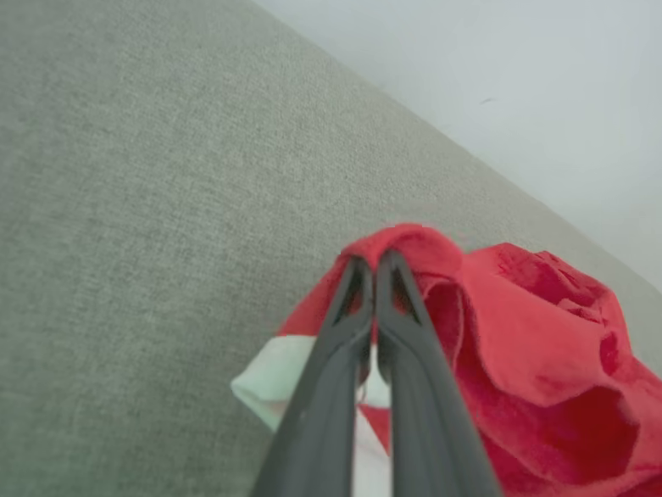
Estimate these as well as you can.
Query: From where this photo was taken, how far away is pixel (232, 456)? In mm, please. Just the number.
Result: 113
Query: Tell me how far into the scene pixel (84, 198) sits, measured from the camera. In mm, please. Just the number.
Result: 123
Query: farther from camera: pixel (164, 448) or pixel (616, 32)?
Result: pixel (616, 32)
